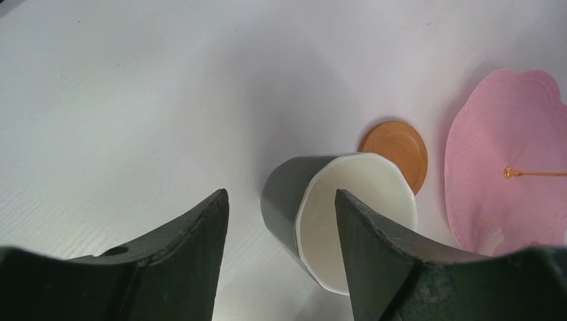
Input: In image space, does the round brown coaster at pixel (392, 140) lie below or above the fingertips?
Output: above
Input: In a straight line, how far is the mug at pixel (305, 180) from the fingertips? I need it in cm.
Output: 2.2cm
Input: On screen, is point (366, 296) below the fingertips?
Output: yes
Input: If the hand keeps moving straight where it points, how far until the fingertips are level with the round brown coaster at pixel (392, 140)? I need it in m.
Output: 0.128m
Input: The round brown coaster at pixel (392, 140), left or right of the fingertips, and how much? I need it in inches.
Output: 4.6in to the right
